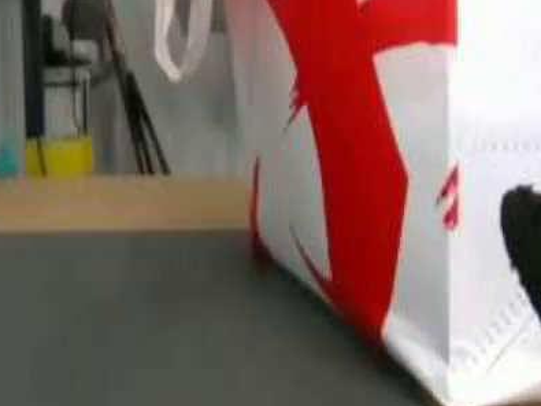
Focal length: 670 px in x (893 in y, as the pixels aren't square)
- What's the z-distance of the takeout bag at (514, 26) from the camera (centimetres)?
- 31.7 cm.
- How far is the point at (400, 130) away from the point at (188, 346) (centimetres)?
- 15.0 cm.
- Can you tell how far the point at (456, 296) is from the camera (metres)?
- 0.316 m.
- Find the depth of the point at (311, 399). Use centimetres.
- 33.4 cm.
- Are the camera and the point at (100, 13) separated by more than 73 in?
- Yes.
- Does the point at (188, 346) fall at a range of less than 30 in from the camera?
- Yes.
